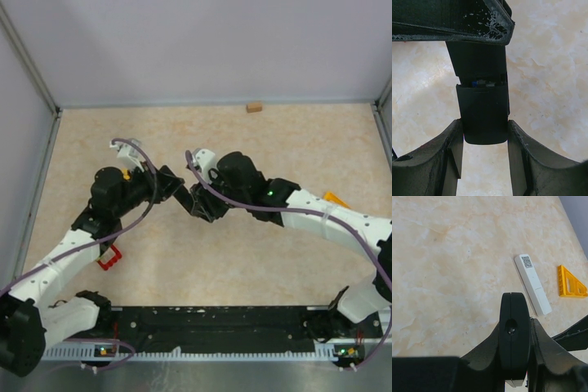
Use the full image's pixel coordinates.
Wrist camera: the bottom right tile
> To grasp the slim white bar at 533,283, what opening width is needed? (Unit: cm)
Around 4.0 centimetres, I'd say.
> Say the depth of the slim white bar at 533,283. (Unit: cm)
The camera is 47.0 centimetres from the slim white bar at 533,283.
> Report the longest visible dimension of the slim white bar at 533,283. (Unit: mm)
Roughly 149 millimetres at its longest.
